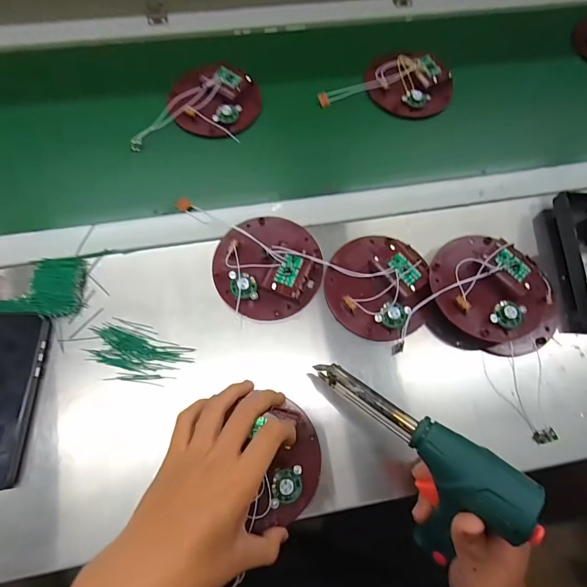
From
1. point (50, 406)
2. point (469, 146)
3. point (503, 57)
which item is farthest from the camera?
point (469, 146)

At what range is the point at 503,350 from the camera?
1.226ft

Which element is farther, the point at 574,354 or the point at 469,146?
the point at 469,146

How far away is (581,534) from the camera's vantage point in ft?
2.92

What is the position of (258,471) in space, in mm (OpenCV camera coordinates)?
(-26, 135, 270)

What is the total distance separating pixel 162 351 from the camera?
37.9 cm

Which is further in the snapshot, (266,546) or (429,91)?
(429,91)

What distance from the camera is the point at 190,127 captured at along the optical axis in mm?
471

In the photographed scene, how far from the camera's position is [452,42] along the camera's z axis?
3.294 ft

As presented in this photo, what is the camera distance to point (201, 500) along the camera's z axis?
0.817ft

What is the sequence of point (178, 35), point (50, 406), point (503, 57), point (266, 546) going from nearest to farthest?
1. point (266, 546)
2. point (50, 406)
3. point (178, 35)
4. point (503, 57)

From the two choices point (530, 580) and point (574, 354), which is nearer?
point (574, 354)

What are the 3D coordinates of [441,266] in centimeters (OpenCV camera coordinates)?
(16.2, -2.9, 39.3)

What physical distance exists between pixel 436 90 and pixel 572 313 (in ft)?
1.12

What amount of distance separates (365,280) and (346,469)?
18.81 inches

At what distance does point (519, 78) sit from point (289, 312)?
1042 mm

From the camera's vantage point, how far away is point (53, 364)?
367 millimetres

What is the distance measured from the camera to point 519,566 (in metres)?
0.26

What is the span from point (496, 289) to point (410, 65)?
335mm

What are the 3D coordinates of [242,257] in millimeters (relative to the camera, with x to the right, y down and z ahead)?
(-59, -42, 414)

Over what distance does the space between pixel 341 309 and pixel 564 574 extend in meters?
1.12

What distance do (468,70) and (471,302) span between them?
98.4cm

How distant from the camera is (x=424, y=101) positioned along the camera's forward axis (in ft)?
1.63
